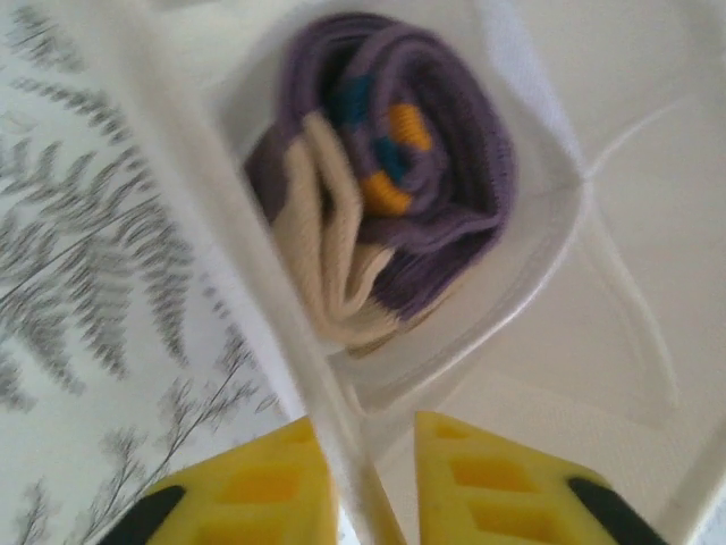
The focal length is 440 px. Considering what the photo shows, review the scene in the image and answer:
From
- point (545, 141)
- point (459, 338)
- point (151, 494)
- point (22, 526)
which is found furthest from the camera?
point (545, 141)

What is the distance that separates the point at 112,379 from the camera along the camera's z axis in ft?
0.447

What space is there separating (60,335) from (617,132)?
29.7cm

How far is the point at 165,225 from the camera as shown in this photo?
14.7cm

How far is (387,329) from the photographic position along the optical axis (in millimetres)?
155

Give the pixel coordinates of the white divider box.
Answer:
(635, 149)

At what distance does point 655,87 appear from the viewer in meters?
0.288

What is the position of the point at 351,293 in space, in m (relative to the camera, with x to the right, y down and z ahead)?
(-0.005, 0.006, 0.139)

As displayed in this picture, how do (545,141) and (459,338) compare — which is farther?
(545,141)

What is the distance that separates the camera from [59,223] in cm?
13.4

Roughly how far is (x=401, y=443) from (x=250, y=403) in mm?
59

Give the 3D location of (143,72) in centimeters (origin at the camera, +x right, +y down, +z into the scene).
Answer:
(-7.6, -6.8, 14.8)

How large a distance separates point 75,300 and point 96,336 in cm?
1.3

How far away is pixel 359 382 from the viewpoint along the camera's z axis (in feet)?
0.545

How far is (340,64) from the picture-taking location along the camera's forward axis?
0.503ft

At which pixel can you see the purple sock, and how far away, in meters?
(397,170), 0.143 meters

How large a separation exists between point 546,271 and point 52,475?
0.677ft

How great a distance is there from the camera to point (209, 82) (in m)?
0.158

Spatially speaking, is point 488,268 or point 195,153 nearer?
point 195,153
